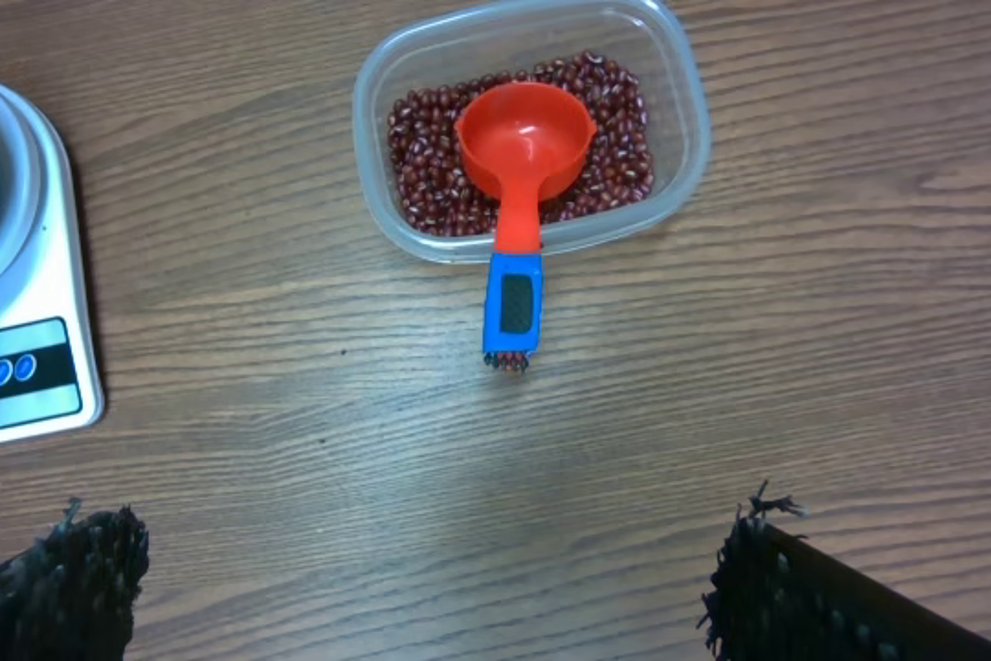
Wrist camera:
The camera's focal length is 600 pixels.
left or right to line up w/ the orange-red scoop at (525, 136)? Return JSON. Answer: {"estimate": "right"}
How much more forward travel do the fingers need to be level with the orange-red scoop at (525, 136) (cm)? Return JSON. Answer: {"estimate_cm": 26.0}
